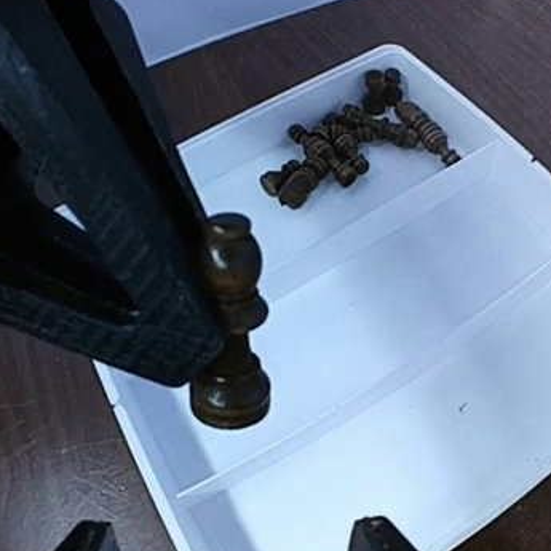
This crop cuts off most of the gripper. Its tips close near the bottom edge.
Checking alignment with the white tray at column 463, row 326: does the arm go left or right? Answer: Right
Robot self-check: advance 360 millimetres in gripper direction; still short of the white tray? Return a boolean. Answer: False
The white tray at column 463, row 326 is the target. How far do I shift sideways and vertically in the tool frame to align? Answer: Right 123 millimetres / down 52 millimetres
